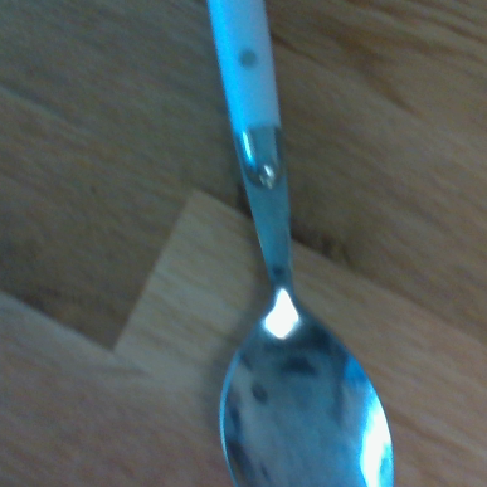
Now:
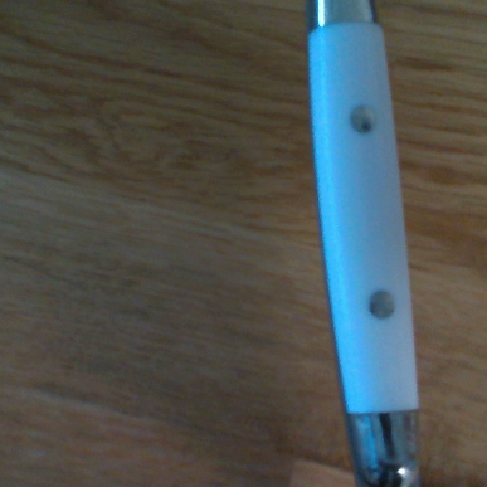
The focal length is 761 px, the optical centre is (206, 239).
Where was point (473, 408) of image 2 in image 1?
[337, 178]
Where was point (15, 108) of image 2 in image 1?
out of view
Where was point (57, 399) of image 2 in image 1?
[15, 96]
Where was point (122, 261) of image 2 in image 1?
[93, 3]
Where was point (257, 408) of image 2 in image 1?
[172, 141]
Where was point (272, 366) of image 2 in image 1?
[191, 113]
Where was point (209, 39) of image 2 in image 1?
out of view
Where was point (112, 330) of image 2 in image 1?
[72, 54]
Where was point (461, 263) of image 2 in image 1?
[356, 69]
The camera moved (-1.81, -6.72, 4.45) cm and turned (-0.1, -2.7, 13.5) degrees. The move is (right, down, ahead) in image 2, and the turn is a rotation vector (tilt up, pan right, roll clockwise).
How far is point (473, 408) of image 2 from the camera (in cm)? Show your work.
In image 1: (337, 178)
Lens distortion: small
Corrected for the turn = (337, 178) rotated by (0.1, 2.7, -13.5) degrees = (356, 143)
Disparity in y = 143 - 408 = -265 px
Pixels from centre = 143 - 239 = -96 px
Depth = (focal length * move down - pixels from centre * move ahead) / disparity = (761 * (-6.72) - (-96) * 4.45) / (-265) = (-5113.92 - (-427.2)) / (-265) = -4686.72 / (-265) = 17.7 cm
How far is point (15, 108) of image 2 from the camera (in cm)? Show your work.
In image 1: out of view, so can't triangulate
Estimated depth: about 19.0 cm
